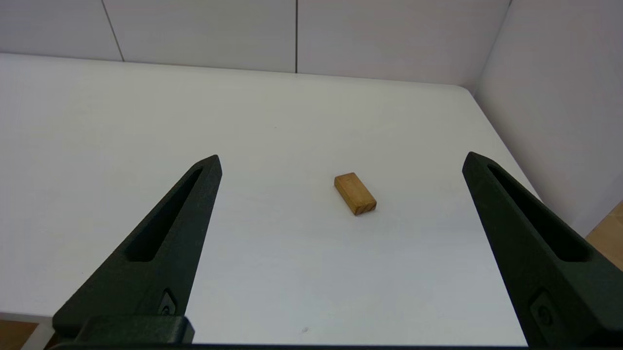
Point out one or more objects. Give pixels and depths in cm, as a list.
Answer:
- rectangular block [356, 194]: 36.9 cm
- side wall [559, 97]: 41.1 cm

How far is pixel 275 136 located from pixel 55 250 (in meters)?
0.298

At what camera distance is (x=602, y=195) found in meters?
0.341

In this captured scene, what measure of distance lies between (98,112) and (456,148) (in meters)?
0.585

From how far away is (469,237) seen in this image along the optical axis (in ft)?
1.126

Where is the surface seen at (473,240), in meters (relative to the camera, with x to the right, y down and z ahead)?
(0.176, 0.069, 0.341)

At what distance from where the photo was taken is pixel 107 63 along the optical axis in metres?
0.683

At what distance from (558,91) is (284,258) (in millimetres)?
419

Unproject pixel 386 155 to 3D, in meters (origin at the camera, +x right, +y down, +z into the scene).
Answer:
(0.108, -0.031, 0.459)

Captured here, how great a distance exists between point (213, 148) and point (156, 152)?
78 mm

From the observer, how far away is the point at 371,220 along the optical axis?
1.174ft

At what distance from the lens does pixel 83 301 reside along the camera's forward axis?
6.5 cm

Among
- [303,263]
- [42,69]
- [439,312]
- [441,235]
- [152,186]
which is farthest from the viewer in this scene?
[42,69]

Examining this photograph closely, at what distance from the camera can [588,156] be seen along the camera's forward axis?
1.188 feet

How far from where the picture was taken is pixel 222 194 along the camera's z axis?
38.1 cm

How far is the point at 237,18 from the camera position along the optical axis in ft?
1.890

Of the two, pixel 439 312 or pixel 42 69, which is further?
pixel 42 69

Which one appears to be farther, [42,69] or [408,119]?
[42,69]
